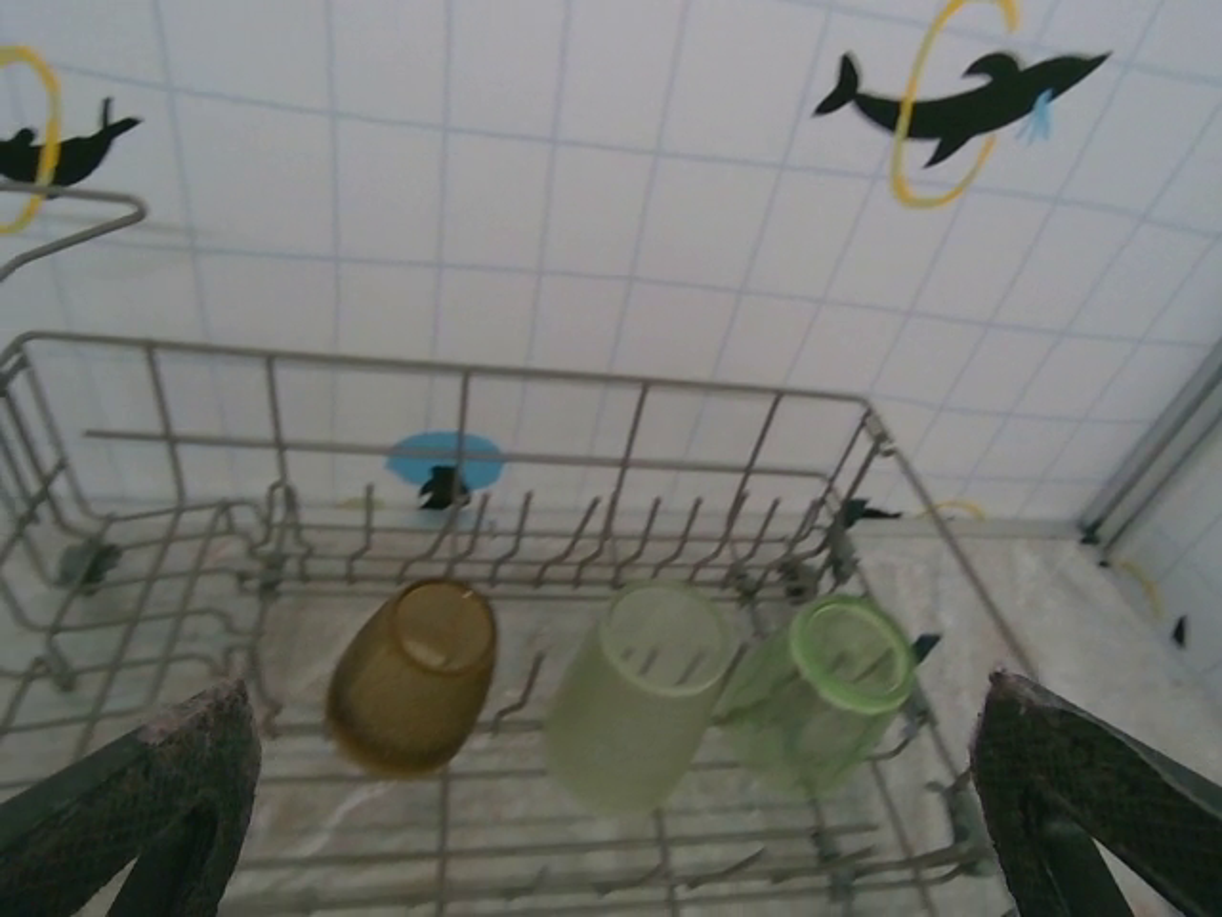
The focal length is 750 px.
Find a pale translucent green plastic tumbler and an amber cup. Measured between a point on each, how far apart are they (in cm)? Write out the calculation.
Pale translucent green plastic tumbler: pixel (631, 715), depth ≈ 31.6 cm
Amber cup: pixel (413, 677), depth ≈ 30.7 cm
Offset in the image plane ≈ 9.2 cm
Depth offset = 31.6 - 30.7 = 0.9 cm
Distance = √(offset in the image plane² + depth offset²) = √(9.2² + 0.9²) = 9.2 cm
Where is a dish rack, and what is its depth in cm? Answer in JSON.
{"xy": [210, 520], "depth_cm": 49.1}
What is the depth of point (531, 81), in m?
0.413
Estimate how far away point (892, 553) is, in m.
0.631
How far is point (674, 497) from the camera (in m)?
0.632
